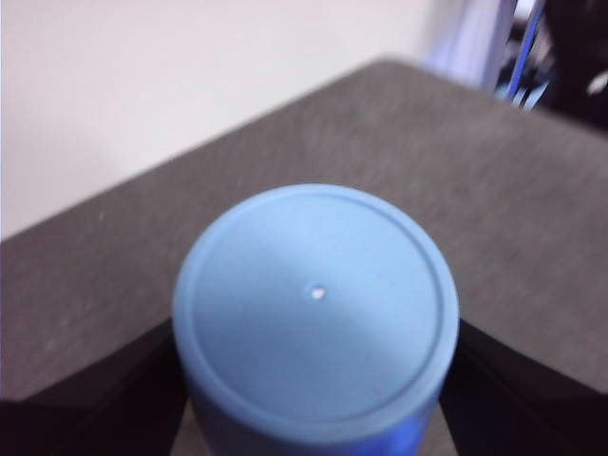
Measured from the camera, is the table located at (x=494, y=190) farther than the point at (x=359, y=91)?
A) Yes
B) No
B
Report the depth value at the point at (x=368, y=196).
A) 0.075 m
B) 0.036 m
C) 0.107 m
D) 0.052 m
C
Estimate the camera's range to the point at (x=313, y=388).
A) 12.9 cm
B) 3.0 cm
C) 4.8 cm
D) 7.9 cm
D
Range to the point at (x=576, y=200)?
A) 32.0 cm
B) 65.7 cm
B
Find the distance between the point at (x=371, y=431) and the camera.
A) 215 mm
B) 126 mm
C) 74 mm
C
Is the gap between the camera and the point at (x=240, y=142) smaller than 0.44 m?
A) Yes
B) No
B
